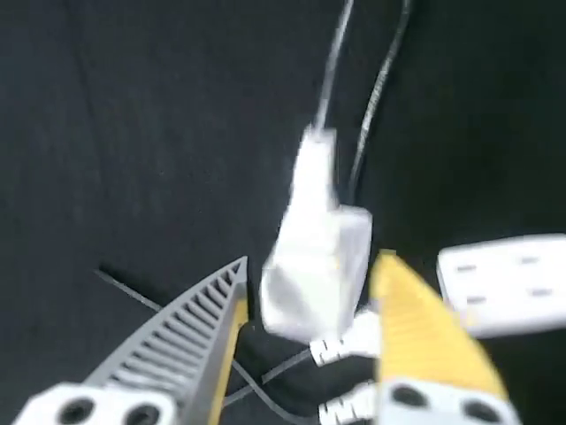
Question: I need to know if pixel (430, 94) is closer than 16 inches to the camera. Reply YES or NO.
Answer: YES.

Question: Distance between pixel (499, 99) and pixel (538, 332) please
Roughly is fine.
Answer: 4 inches.

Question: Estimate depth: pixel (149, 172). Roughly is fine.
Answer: 8 inches.

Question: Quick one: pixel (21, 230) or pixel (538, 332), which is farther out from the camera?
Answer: Pixel (21, 230).

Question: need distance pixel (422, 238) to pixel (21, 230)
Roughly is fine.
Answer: 8 inches.

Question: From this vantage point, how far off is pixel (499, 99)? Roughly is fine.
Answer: 7 inches.

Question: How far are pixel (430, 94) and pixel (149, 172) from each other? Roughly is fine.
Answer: 5 inches.

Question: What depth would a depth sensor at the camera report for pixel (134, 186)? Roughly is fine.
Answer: 8 inches.

